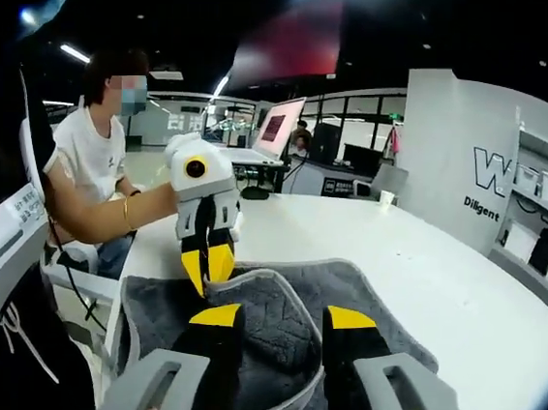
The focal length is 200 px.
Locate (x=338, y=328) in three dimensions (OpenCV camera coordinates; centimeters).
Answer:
(3.0, 5.7, 7.8)

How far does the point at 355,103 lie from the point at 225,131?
319.4 cm

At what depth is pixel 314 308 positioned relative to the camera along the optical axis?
0.741 feet

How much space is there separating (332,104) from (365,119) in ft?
4.003

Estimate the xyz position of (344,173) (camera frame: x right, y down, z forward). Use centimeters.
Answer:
(87.0, -39.7, 241.2)

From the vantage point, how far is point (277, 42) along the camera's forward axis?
1.993 ft

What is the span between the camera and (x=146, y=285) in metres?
0.206

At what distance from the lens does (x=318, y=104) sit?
4.957 meters

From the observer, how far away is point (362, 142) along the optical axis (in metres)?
3.881

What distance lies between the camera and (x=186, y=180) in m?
0.229

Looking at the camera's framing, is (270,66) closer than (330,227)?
No

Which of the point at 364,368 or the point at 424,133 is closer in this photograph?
the point at 364,368

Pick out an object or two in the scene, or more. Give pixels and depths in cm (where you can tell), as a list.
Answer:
- open laptop (268, 135): 80.4 cm
- white table (460, 292)

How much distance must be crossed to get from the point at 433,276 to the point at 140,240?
2.167 ft

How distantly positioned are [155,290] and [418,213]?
2875mm

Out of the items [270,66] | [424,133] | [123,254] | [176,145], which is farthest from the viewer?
[424,133]

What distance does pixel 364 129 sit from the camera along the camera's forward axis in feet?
12.476

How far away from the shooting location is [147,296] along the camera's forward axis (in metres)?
0.191
